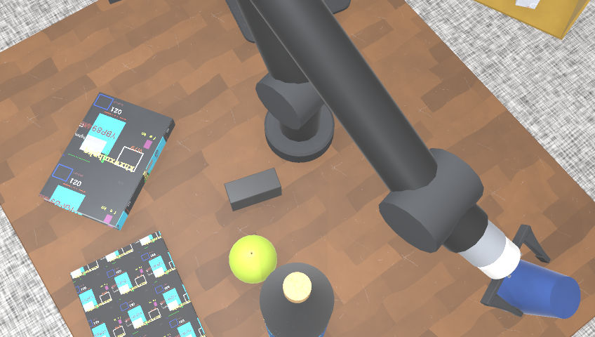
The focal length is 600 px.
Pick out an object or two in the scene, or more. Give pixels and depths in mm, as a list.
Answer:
- cup (541, 291): 797 mm
- book (108, 161): 995 mm
- bottle (297, 301): 631 mm
- box (253, 189): 960 mm

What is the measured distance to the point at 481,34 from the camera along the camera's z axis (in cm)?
190.3

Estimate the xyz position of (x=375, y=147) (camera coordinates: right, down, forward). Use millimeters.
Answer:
(94, -25, 722)

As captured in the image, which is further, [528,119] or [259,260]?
[528,119]

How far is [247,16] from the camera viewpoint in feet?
2.504

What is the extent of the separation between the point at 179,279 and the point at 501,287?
480 millimetres

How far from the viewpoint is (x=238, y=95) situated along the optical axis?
1.070 meters

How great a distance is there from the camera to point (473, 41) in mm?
1894

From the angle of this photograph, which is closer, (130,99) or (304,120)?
(304,120)

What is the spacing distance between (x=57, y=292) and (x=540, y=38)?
1.614 m

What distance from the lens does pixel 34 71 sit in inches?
42.79

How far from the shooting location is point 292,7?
0.685m

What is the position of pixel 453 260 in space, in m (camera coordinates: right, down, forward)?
(0.250, 0.146, 0.959)

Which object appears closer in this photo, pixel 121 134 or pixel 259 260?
pixel 259 260

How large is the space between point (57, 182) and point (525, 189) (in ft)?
2.542

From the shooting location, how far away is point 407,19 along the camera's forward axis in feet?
3.720

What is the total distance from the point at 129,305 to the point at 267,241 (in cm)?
23.3

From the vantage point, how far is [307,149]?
99.3 cm
